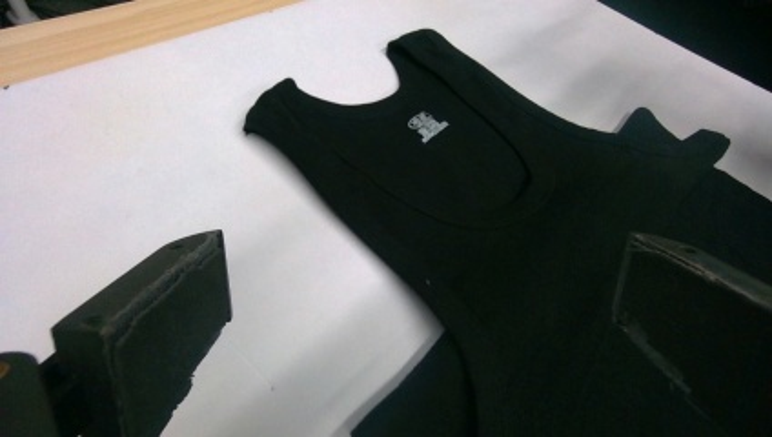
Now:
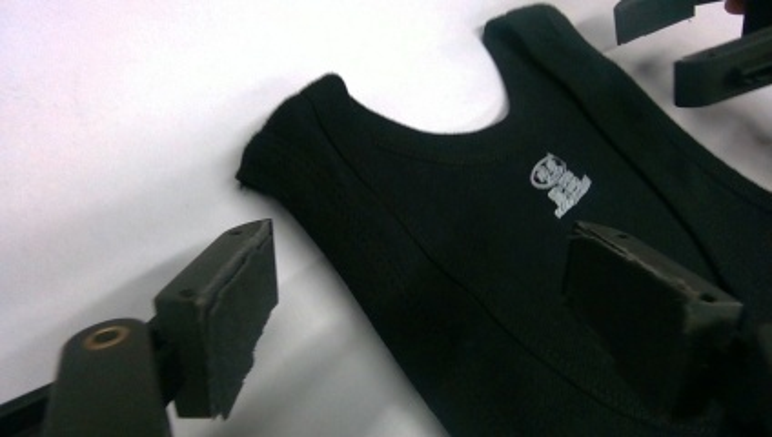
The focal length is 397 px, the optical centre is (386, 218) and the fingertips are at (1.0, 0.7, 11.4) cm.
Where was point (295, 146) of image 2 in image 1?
[272, 113]
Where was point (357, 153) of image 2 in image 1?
[304, 115]
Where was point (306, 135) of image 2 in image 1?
[277, 109]
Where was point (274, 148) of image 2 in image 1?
[261, 114]
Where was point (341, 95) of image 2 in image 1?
[295, 89]
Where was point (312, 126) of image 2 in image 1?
[280, 104]
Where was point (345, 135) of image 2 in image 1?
[297, 107]
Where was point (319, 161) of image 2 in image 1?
[284, 119]
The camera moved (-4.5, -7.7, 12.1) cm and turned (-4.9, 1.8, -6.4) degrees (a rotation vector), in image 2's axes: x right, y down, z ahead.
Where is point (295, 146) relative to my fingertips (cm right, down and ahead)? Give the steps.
In image 1: (272, 113)
Lens distortion: small
Without the rotation = (272, 113) rotated by (4.9, -1.8, 6.4) degrees = (270, 61)
Disparity in y = 61 - 146 = -85 px
Pixels from centre = 61 - 218 = -157 px
Depth = (focal length * move down - pixels from centre * move ahead) / disparity = (397 * (-7.7) - (-157) * 12.1) / (-85) = (-3056.9 - (-1899.7)) / (-85) = -1157.2 / (-85) = 13.6 cm
Right of the camera = (x - centre x) * depth / focal length = (295 - 386) * 13.6 / 397 = -3.1 cm
Down from the camera = (y - centre y) * depth / focal length = (146 - 218) * 13.6 / 397 = -2.5 cm
Offset = (right, down, depth) - fingertips = (-3.1, -2.5, 13.6) - (1.0, 0.7, 11.4) = (-4.1, -3.2, 2.2) cm
Is that point where the fingertips would close? no
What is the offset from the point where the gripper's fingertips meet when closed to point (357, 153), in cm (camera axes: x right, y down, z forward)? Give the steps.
In image 1: (304, 115)
Lens distortion: small
Without the rotation = (304, 115) rotated by (4.9, -1.8, 6.4) degrees = (303, 67)
Disparity in y = 67 - 153 = -86 px
Pixels from centre = 67 - 218 = -151 px
Depth = (focal length * move down - pixels from centre * move ahead) / disparity = (397 * (-7.7) - (-151) * 12.1) / (-86) = (-3056.9 - (-1827.1)) / (-86) = -1229.8 / (-86) = 14.3 cm
Right of the camera = (x - centre x) * depth / focal length = (357 - 386) * 14.3 / 397 = -1.0 cm
Down from the camera = (y - centre y) * depth / focal length = (153 - 218) * 14.3 / 397 = -2.3 cm
Offset = (right, down, depth) - fingertips = (-1.0, -2.3, 14.3) - (1.0, 0.7, 11.4) = (-2.0, -3.0, 2.9) cm
Is that point where the fingertips would close? no
